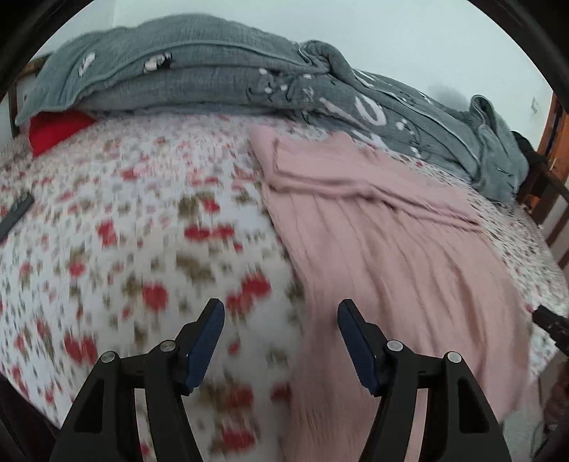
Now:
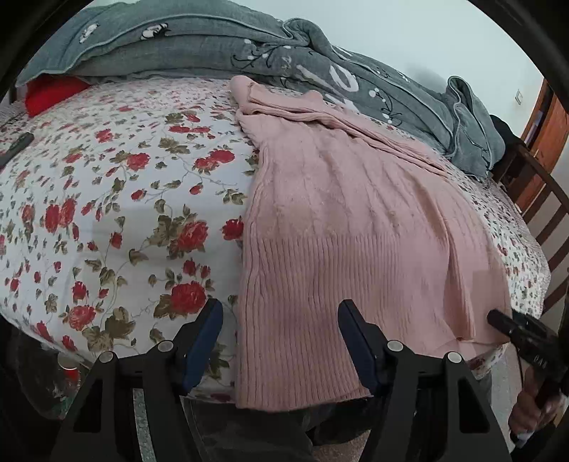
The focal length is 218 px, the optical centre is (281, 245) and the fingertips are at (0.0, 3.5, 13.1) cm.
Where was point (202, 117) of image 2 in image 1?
[222, 200]
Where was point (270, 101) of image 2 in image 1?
[302, 170]
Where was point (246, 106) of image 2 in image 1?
[273, 178]
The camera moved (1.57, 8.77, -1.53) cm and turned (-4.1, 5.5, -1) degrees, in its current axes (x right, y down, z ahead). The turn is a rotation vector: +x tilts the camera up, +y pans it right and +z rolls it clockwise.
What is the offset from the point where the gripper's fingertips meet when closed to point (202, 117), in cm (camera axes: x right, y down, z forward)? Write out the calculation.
In image 1: (222, 200)
Lens distortion: too large to triangulate
Depth by eye ≈ 20.2 cm
Right of the camera ≈ -8.9 cm
Down from the camera ≈ -14.4 cm
From the fingertips = (right, down, depth) − fingertips = (-8.9, -14.4, 20.2) − (0.0, 3.5, 13.1) = (-8.9, -17.9, 7.1) cm
Between the fingers? no
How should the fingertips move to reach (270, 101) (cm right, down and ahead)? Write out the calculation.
In image 1: (302, 170)
Lens distortion: too large to triangulate
Depth by eye ≈ 23.2 cm
Right of the camera ≈ -1.4 cm
Down from the camera ≈ -18.3 cm
From the fingertips = (right, down, depth) − fingertips = (-1.4, -18.3, 23.2) − (0.0, 3.5, 13.1) = (-1.4, -21.8, 10.1) cm
Between the fingers? no
